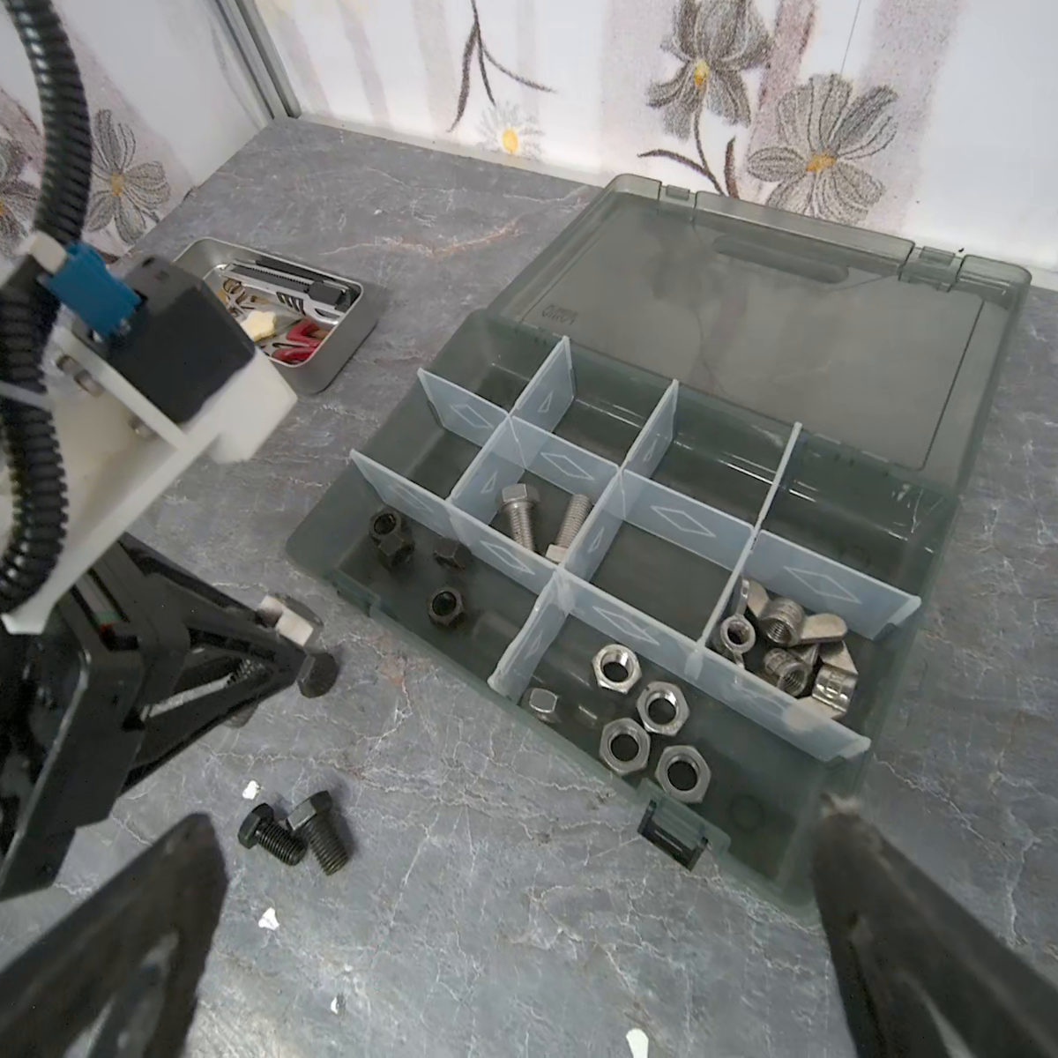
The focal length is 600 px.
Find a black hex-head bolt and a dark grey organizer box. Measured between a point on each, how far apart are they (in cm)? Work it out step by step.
Black hex-head bolt: at (314, 813), depth: about 29.6 cm
Dark grey organizer box: at (666, 545), depth: about 34.9 cm
Offset across the image: about 22.5 cm
Depth offset = 34.9 - 29.6 = 5.3 cm
Straight-line distance = sqrt(offset across the image^2 + depth offset^2) = sqrt(22.5^2 + 5.3^2) = 23.1 cm
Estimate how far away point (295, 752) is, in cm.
33.3
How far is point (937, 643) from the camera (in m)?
0.303
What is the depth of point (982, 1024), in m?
0.063
